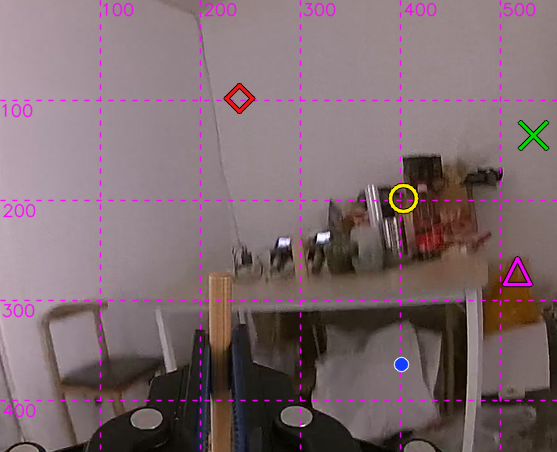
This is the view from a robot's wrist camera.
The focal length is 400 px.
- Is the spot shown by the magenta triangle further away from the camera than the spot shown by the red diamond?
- No.
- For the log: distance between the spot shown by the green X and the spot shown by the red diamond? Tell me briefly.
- I get 1.95 metres.
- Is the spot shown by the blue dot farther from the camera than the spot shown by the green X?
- No.
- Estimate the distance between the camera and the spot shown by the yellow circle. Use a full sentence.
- The camera is 1.90 metres from the spot shown by the yellow circle.
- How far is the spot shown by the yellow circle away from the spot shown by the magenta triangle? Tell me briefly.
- Straight line: 0.70 metres.
